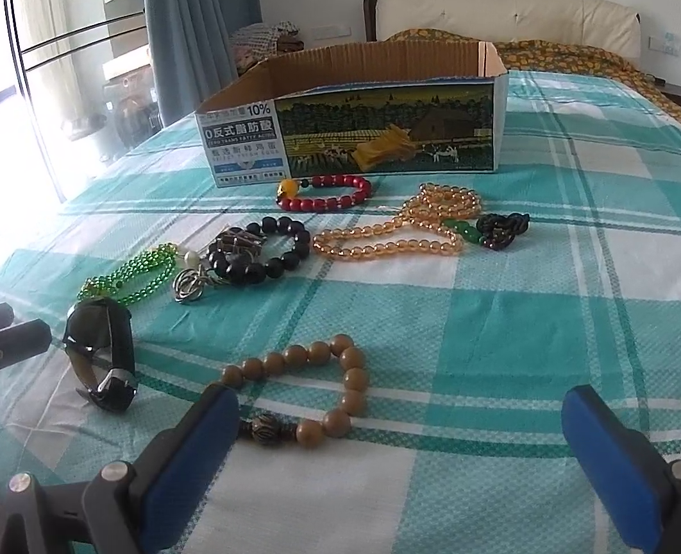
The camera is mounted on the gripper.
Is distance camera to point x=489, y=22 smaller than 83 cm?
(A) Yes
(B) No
B

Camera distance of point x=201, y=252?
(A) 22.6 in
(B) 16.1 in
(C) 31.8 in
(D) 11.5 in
D

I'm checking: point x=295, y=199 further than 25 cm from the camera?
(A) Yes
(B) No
A

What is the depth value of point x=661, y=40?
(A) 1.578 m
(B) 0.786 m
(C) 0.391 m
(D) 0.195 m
A

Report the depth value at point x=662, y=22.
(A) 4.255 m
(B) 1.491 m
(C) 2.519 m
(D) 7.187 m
B

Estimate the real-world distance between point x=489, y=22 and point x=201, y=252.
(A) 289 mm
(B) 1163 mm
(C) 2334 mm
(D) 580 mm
C

